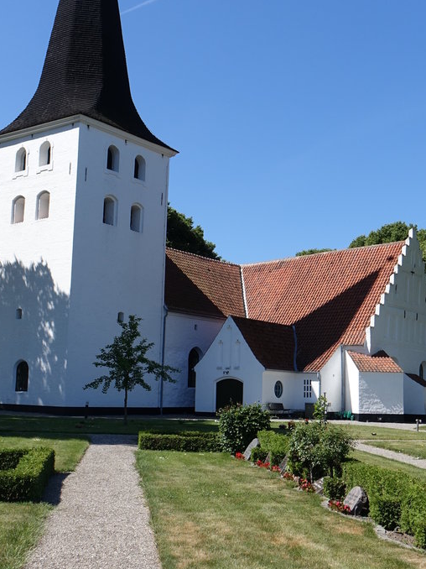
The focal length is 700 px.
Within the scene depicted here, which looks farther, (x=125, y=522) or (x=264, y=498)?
(x=264, y=498)

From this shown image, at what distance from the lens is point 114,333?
33.5 m

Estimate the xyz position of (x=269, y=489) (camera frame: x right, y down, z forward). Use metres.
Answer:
(1.04, 3.77, 12.73)

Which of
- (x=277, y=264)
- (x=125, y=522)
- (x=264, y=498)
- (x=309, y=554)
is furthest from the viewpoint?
(x=277, y=264)

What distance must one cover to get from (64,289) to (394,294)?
17.3m

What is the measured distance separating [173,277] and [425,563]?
31.3 metres

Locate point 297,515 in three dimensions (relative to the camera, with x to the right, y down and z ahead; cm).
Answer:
(127, 349, 1043)

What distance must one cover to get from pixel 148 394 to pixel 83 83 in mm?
15607

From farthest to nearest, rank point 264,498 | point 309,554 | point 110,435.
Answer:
point 110,435 → point 264,498 → point 309,554

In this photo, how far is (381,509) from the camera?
961 cm

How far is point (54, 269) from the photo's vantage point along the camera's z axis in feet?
107

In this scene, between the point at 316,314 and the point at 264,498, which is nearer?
the point at 264,498

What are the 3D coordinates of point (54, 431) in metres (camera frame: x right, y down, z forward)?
(-4.93, 4.61, 21.93)

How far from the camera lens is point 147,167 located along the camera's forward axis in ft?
118

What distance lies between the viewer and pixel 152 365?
26543 mm

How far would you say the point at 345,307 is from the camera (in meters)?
37.1

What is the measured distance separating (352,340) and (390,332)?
2791 millimetres

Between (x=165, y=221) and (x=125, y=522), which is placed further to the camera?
(x=165, y=221)

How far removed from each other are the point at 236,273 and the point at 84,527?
35.3 m

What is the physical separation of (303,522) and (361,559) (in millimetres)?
1951

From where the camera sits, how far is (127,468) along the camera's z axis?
48.9 ft

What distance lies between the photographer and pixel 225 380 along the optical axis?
3476 cm

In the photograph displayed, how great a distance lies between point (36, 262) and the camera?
33.3 m
